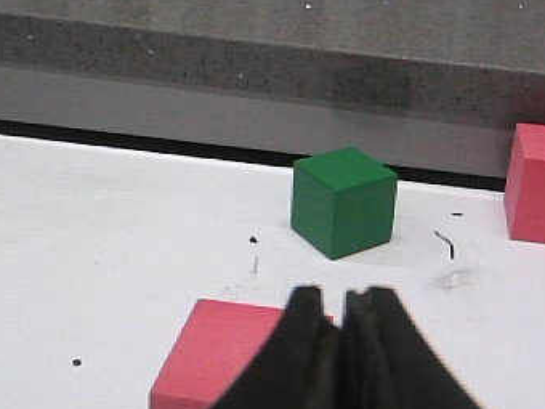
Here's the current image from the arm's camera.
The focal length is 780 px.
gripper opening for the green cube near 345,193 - 0.065 metres
